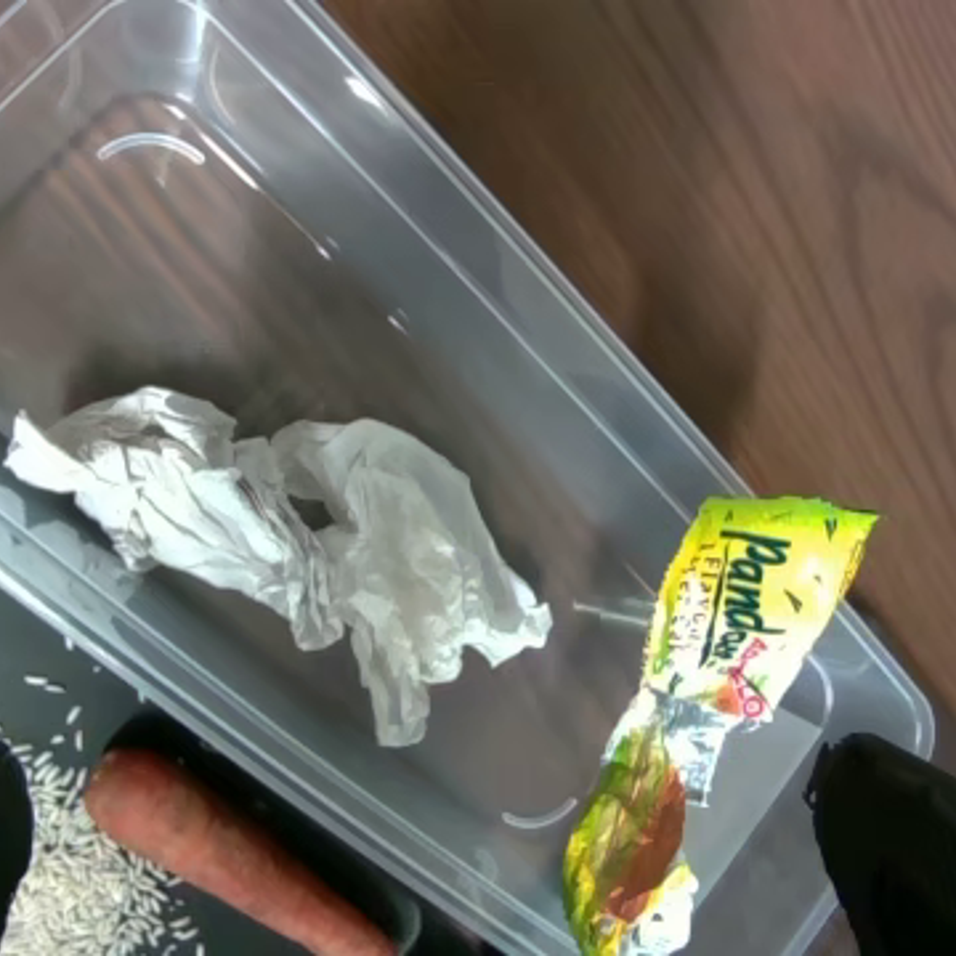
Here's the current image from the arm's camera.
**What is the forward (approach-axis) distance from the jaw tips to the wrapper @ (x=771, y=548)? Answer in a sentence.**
Measured along the approach axis, the fingertips are short of the wrapper @ (x=771, y=548) by 5.0 in.

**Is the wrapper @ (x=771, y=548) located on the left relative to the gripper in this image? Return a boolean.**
false

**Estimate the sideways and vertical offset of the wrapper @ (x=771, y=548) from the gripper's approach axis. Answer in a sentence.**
Aligning the claw with the wrapper @ (x=771, y=548) in the gripper frame takes 3.8 in to the right and 1.8 in down.

